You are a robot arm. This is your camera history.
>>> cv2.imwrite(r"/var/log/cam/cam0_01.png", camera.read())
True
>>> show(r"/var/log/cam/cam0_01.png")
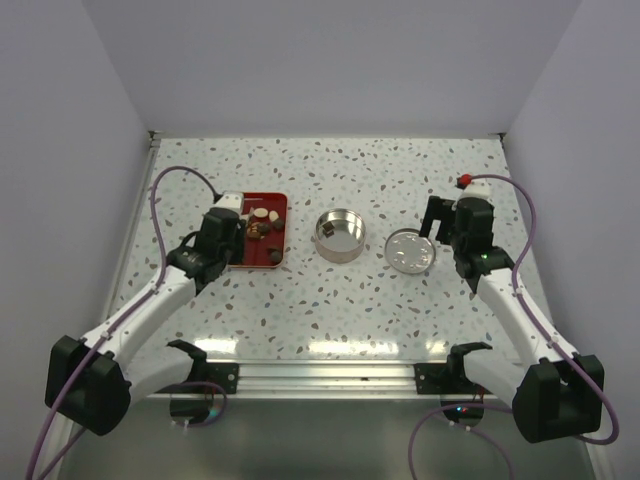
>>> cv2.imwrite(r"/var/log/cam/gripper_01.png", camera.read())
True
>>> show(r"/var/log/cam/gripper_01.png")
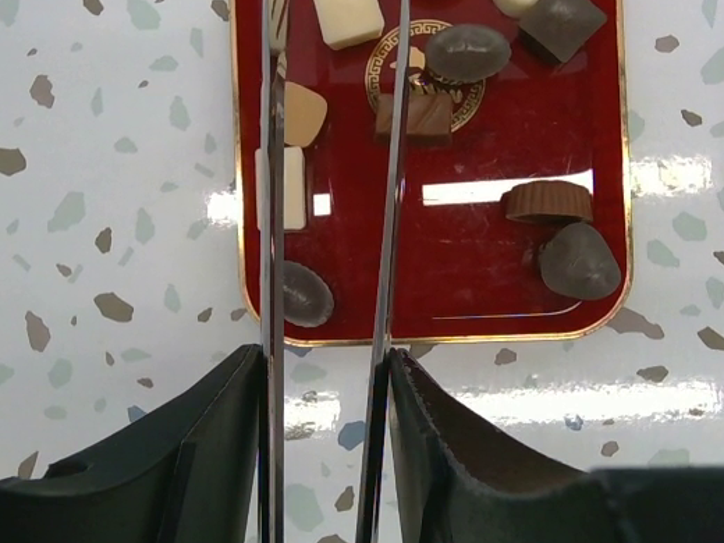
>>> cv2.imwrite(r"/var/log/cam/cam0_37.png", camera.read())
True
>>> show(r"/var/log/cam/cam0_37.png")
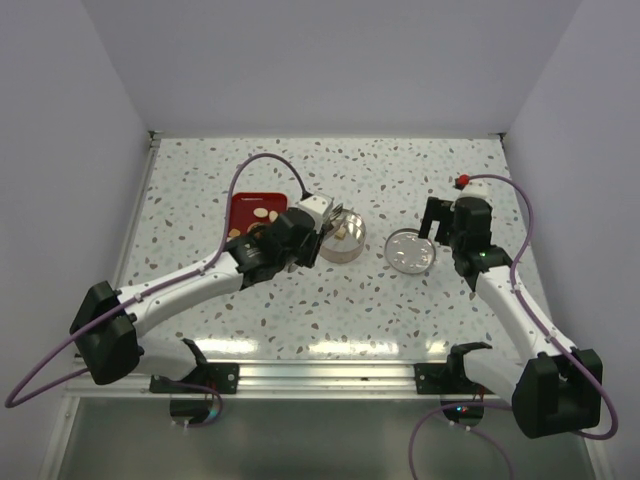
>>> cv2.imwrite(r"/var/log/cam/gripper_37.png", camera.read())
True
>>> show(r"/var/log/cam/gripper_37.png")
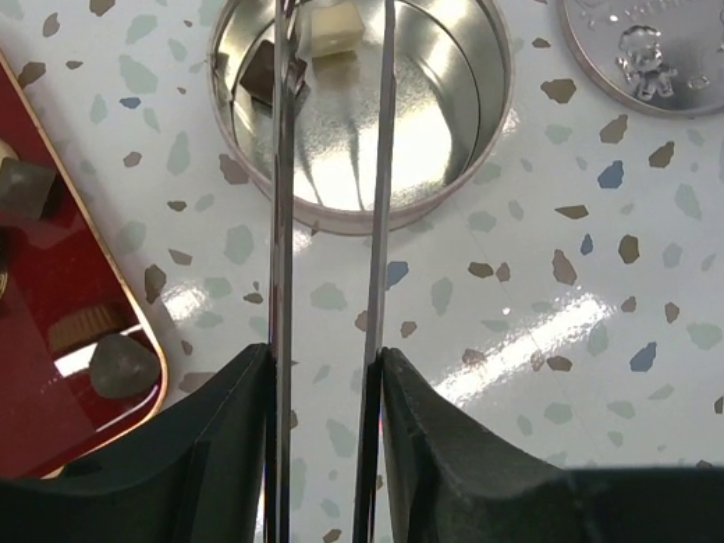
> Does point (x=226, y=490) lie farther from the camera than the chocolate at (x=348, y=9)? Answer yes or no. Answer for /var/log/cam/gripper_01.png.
No.
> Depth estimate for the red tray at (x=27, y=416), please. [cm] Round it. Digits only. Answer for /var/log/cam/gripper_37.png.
28
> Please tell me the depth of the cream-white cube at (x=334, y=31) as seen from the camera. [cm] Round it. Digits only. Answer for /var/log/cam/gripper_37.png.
28
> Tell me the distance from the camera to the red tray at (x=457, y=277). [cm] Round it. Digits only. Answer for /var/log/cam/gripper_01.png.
25
